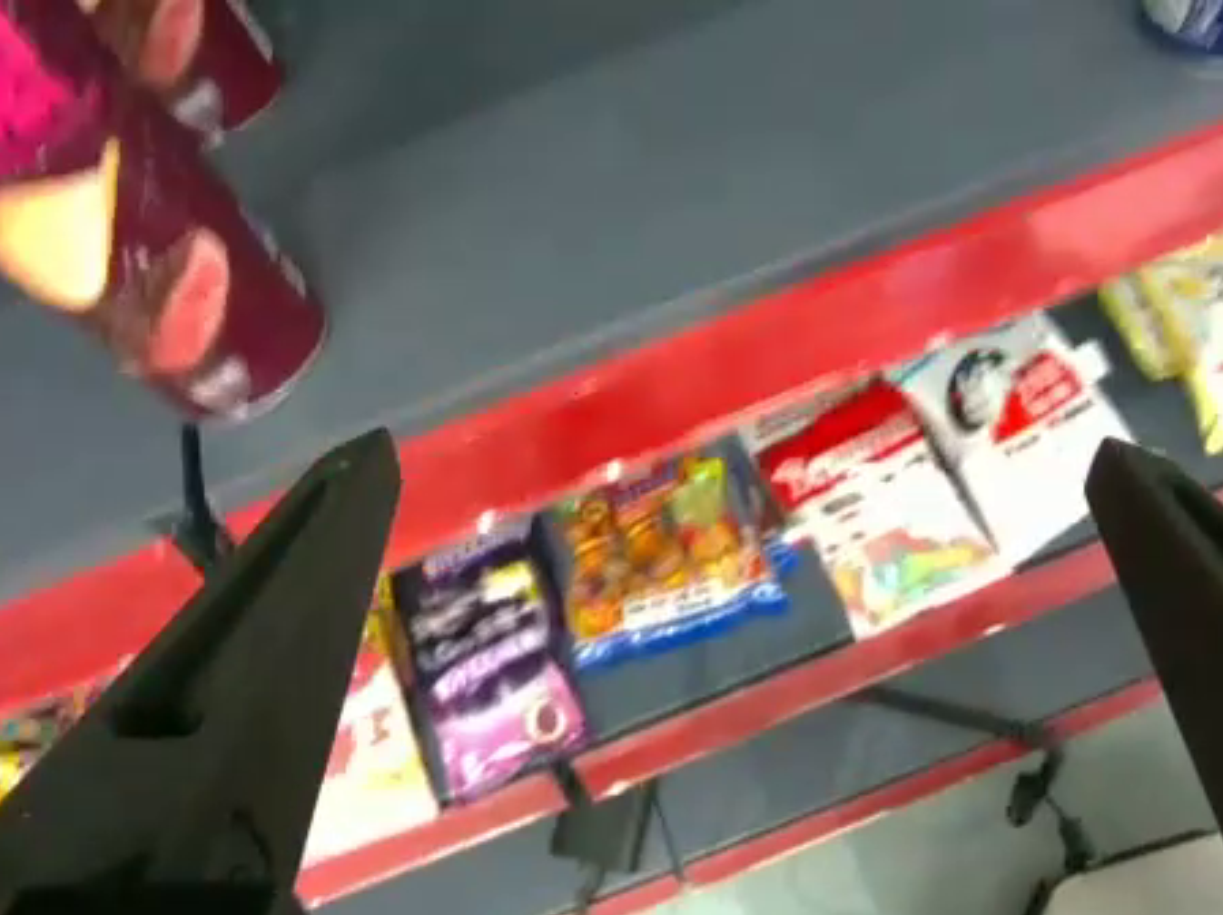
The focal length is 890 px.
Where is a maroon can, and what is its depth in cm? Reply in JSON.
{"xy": [14, 134], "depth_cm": 20.9}
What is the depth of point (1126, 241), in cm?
30.2
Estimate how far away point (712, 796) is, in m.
1.033
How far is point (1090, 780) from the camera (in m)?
1.060
